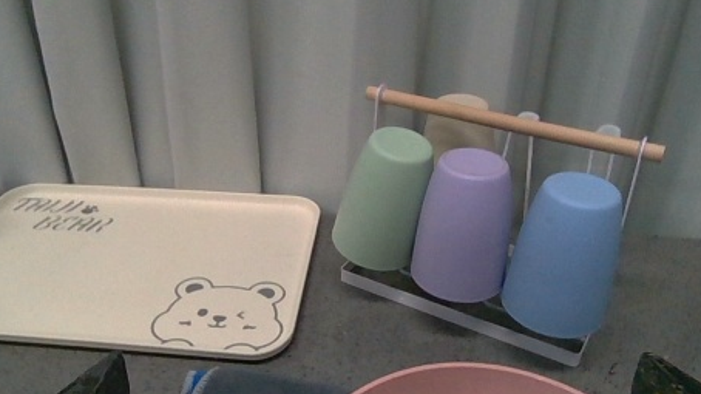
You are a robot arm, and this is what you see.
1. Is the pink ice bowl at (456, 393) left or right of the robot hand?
It's right for the pink ice bowl at (456, 393).
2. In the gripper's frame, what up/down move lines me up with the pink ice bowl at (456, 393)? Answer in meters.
Go 0.194 meters down.
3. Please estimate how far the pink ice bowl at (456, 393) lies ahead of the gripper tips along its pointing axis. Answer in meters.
I'd say 0.189 meters.
